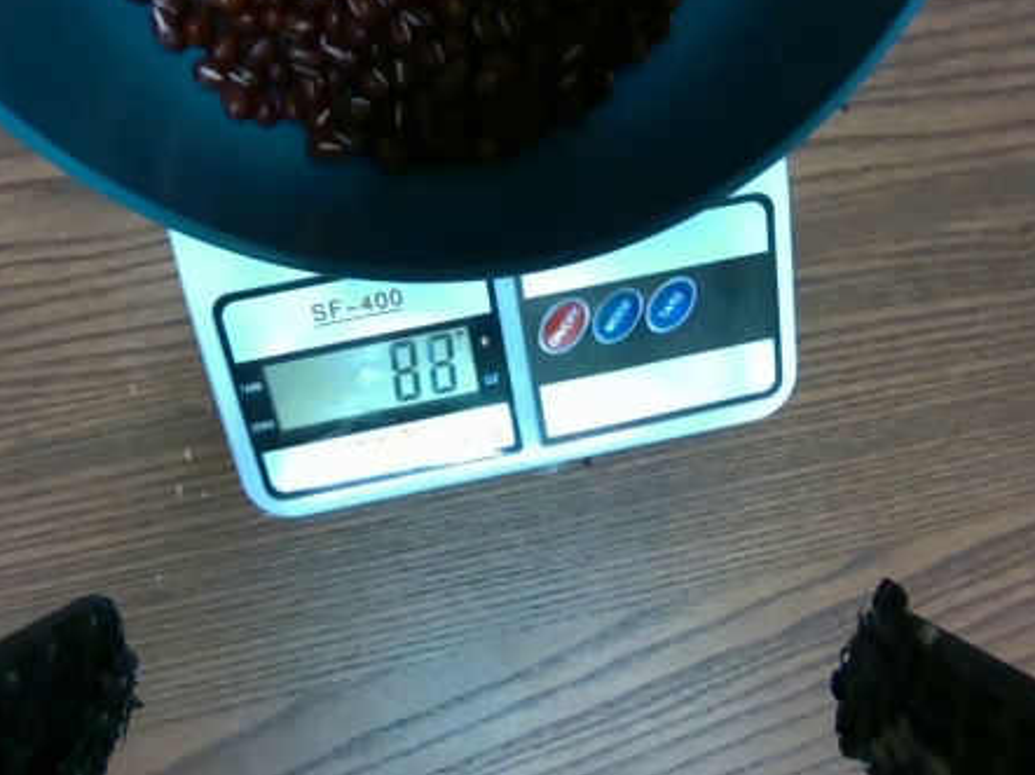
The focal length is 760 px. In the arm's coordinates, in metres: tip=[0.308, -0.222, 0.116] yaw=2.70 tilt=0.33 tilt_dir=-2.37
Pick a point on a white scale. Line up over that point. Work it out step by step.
White scale: at (654, 385)
Going straight down, the gripper lands at: (452, 440)
Error right in the picture: about 0.054 m
Error up in the picture: about 0.014 m
Picture right, in the arm's axes = (cos(yaw), sin(yaw)) = (cos(2.70), sin(2.70)) = (-0.904, 0.427)
Picture up, in the arm's axes = (-sin(yaw), cos(yaw)) = (-0.427, -0.904)
Move = error right * picture right + error up * picture up = 0.054 * (-0.904, 0.427) + 0.014 * (-0.427, -0.904) = (-0.055, 0.010) m
Goal = tip + move = (0.308, -0.222) + (-0.055, 0.010) = (0.253, -0.212) m
Length of the move = sqrt((-0.055)^2 + 0.010^2) = 0.056 m
Lined up to begin with (within 0.02 m)? 0.056 >= 0.02, so no
